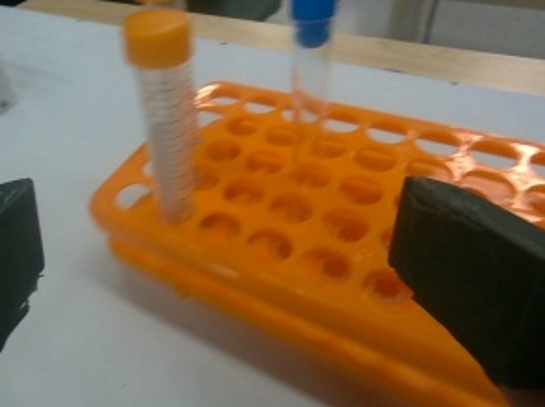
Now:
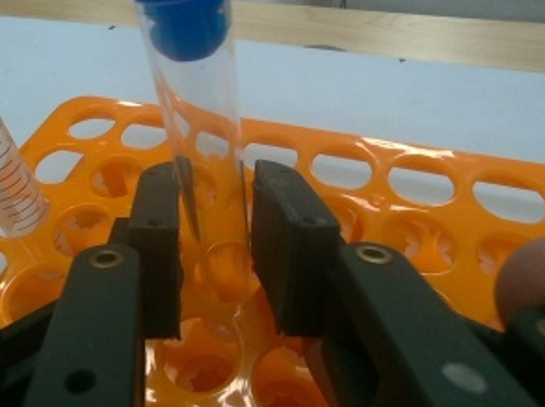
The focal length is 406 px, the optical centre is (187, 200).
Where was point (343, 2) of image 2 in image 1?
[425, 39]
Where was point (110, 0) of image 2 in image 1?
[220, 24]
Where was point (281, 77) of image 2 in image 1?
[354, 88]
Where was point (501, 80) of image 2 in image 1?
[534, 103]
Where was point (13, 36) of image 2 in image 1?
hidden
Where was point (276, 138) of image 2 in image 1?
[346, 114]
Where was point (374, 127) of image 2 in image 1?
hidden
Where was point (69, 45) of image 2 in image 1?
hidden
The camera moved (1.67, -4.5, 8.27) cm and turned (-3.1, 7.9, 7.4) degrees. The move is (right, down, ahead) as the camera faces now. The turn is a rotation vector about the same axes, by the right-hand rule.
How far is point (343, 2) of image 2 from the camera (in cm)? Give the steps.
In image 1: (425, 39)
Lens distortion: small
Without the rotation = (425, 39) rotated by (3.1, -7.9, -7.4) degrees = (337, -1)
Shift in x = 337 - 343 = -6 px, too small to triangulate
Depth by eye ≈ 135.2 cm
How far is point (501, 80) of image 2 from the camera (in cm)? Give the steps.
In image 1: (534, 103)
Lens distortion: small
Without the rotation = (534, 103) rotated by (3.1, -7.9, -7.4) degrees = (437, 53)
Shift in x = 437 - 501 = -64 px
Pixels from centre = 437 - 187 = 250 px
Depth = (focal length × move right - pixels from centre × move ahead) / shift = (406 × 1.67 - 250 × 8.27) / (-64) = (678.02 - 2067.5) / (-64) = -1389.48 / (-64) = 21.7 cm
